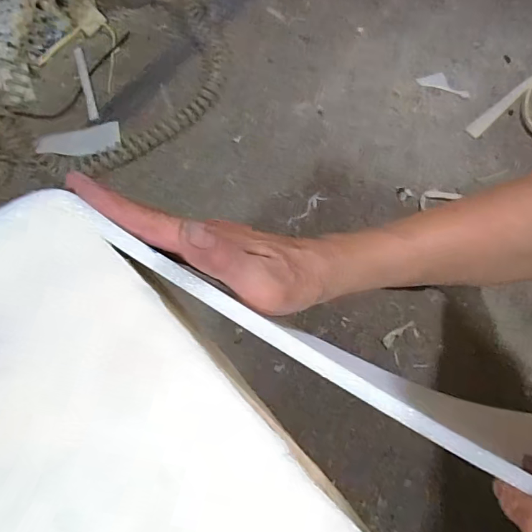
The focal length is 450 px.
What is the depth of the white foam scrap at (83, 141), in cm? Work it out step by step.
Opposite edges: (35, 152), (120, 134)
Physical size ≈ 21.3 cm
Apparent size = sqrt((120 - 35)^2 + (152 - 134)^2) = 87 px
Depth = focal length * physical size / apparent size = 450 * 21.3 / 87 = 110.2 cm
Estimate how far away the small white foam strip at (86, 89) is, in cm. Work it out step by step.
Opposite edges: (77, 46), (95, 121)
Physical size ≈ 19.4 cm
Apparent size = sqrt((95 - 77)^2 + (121 - 46)^2) = 77 px
Depth = focal length * physical size / apparent size = 450 * 19.4 / 77 = 113.4 cm
